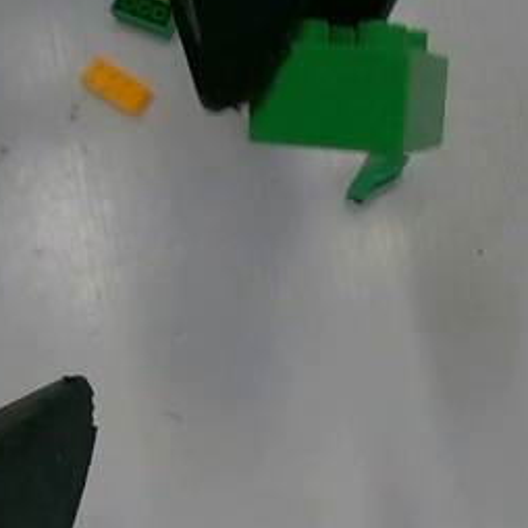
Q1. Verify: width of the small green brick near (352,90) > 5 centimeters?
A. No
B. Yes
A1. A. No

